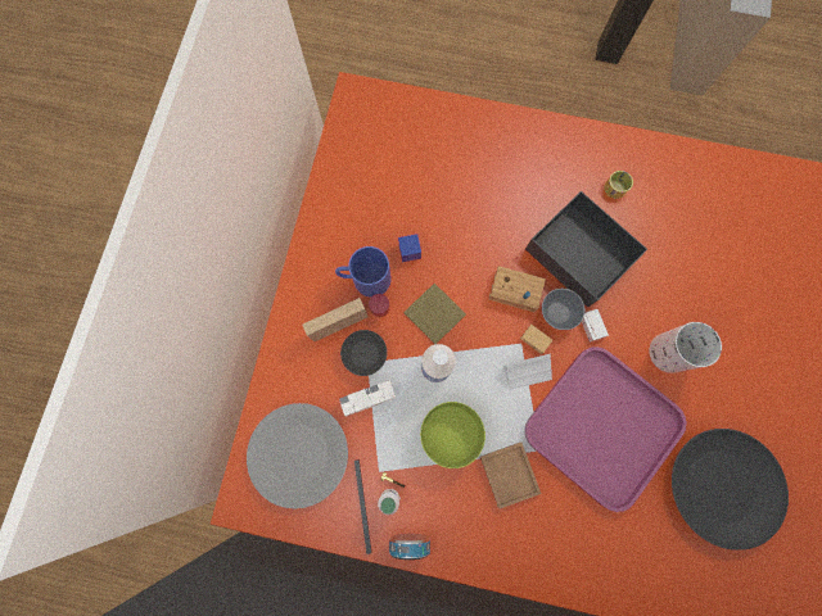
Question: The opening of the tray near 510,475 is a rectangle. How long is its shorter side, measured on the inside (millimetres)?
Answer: 84 mm

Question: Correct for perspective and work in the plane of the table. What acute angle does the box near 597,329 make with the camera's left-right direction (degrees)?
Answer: 72°

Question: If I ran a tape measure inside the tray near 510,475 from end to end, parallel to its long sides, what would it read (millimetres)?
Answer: 101 mm

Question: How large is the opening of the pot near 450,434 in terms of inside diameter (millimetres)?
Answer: 134 mm

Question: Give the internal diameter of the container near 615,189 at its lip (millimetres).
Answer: 52 mm

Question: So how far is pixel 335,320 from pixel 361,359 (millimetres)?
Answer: 125 mm

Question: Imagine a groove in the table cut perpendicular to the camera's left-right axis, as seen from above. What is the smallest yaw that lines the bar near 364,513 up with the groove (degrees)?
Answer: 9°

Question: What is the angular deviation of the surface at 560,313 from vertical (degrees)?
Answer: 89°

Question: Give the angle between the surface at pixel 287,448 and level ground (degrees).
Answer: 0°

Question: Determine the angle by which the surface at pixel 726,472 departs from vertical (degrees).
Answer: 90°

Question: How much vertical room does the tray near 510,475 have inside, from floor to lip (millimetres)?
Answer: 11 mm

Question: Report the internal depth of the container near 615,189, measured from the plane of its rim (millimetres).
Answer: 31 mm

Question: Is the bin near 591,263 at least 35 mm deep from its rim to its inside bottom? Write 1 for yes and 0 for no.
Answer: 1

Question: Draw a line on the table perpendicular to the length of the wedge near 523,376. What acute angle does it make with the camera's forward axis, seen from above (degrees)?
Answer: 14°

